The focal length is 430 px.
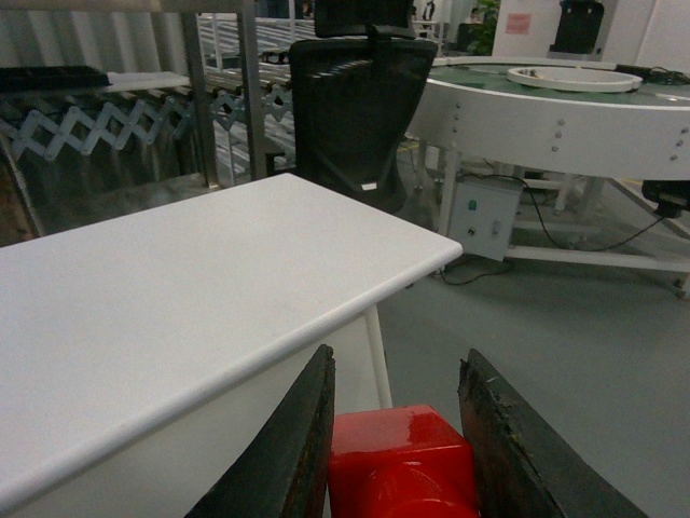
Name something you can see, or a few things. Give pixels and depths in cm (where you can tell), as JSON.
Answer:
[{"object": "white table", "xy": [162, 291]}, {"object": "black chair", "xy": [357, 97]}, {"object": "red block", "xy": [400, 462], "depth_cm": 8.3}]

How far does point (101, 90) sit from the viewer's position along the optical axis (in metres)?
1.617

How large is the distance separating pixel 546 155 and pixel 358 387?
115.1cm

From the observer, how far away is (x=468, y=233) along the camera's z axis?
1845 mm

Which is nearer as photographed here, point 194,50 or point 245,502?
point 245,502

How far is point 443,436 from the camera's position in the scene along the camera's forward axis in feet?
0.291

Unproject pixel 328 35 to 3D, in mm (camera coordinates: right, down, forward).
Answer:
(-67, -680, 1250)

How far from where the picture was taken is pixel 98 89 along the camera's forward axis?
1.613 m

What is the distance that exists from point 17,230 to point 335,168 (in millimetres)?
897

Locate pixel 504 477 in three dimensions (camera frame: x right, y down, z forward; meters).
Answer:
(0.026, 0.035, 0.074)

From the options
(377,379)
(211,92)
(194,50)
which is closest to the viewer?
(377,379)

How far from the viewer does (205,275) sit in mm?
628

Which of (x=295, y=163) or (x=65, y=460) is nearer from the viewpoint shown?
(x=65, y=460)

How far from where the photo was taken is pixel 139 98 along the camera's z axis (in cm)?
163.9

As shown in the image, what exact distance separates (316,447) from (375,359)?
2.565 ft

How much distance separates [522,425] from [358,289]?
52.4 cm

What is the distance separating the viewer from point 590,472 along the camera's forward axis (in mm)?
66

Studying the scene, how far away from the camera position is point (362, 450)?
8.6 cm
